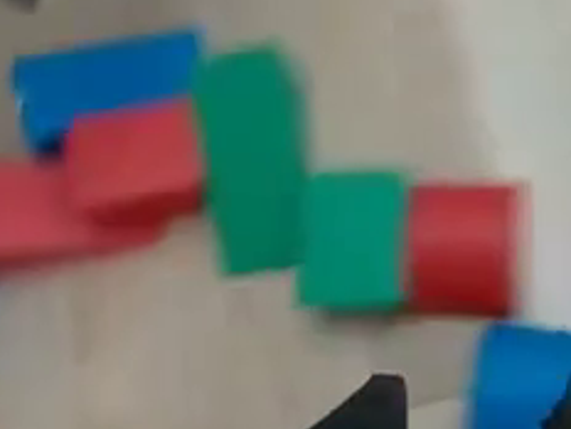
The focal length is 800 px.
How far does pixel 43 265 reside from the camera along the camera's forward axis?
269mm

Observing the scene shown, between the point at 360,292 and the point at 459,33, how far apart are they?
92 millimetres

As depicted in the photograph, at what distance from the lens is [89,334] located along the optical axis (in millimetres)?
259

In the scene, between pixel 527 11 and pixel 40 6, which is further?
pixel 40 6

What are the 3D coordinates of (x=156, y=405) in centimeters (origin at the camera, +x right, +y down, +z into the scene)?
(-3.8, 5.7, 24.5)

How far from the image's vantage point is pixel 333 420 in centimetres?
8.7

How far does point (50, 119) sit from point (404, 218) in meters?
0.12

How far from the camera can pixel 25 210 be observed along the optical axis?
0.26 metres

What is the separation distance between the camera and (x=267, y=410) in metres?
0.23

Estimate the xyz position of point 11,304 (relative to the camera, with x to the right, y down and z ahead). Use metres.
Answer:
(-0.087, 0.029, 0.272)

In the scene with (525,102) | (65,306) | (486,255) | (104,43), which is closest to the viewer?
(486,255)

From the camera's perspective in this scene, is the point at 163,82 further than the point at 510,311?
Yes

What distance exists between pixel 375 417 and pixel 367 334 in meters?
0.14

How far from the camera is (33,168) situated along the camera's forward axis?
0.26 metres

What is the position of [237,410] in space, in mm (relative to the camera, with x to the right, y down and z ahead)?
(-13, 57, 235)

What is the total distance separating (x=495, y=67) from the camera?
9.45 inches

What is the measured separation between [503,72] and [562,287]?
0.07 meters

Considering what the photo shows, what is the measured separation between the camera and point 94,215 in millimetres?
248

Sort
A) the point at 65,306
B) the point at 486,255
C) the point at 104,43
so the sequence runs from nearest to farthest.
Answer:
the point at 486,255, the point at 65,306, the point at 104,43

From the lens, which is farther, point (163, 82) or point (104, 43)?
point (104, 43)

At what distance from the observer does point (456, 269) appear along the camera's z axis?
0.21 meters

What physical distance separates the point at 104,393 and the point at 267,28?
5.00 inches

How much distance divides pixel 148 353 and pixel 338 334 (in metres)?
0.06
